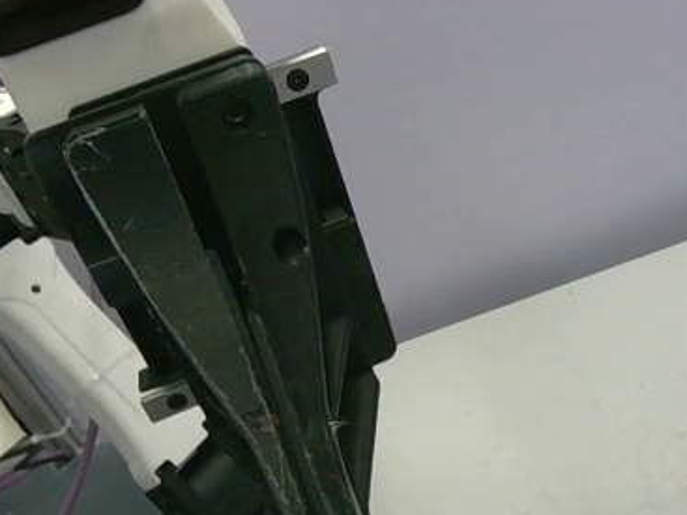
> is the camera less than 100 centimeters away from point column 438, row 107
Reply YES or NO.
YES
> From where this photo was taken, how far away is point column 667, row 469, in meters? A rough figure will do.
0.54 meters
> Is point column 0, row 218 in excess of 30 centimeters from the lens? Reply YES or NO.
YES
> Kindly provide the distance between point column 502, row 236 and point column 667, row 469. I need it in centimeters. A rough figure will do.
33 centimeters
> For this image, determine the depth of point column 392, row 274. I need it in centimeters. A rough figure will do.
82 centimeters
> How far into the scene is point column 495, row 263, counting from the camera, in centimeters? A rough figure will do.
82 centimeters
